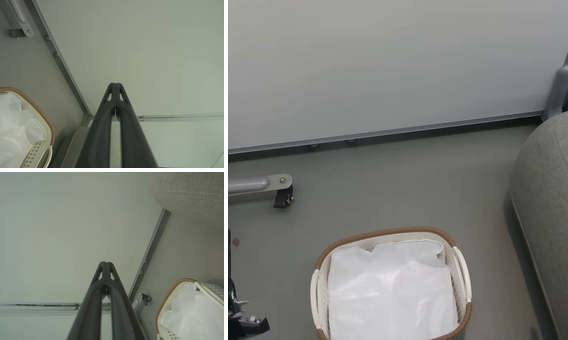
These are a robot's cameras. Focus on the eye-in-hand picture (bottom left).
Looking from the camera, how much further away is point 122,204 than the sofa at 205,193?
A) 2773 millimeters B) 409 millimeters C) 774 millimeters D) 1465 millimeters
B) 409 millimeters
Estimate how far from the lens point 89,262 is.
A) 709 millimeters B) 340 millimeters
A) 709 millimeters
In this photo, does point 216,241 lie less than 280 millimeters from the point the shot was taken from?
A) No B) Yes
A) No
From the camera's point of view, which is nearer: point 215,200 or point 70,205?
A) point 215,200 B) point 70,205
A) point 215,200
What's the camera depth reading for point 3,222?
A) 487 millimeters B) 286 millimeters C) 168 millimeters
A) 487 millimeters
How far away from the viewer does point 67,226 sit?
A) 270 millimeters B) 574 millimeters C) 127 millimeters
B) 574 millimeters
